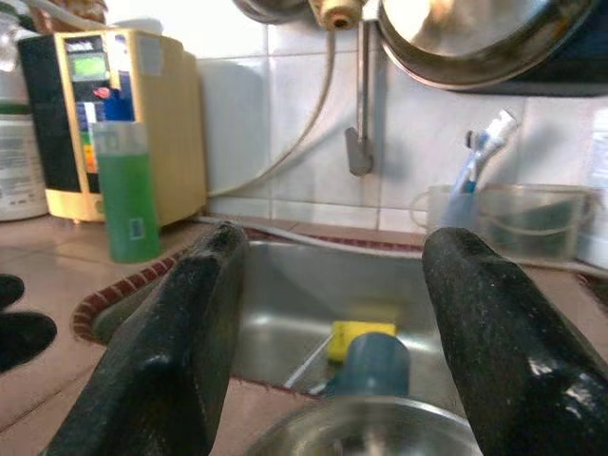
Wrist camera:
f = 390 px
* **greater camera distance (the surface at (363, 185), the surface at (487, 50)):** the surface at (363, 185)
* **the surface at (452, 125) observed depth:** 0.56m
* **far object the surface at (571, 161) vs the surface at (329, 206):** the surface at (329, 206)
* **the surface at (428, 207) depth value:** 0.55m
* **distance camera to the surface at (413, 346):** 0.55m
* **point-to-point distance the surface at (428, 207)–the surface at (452, 125):** 0.13m
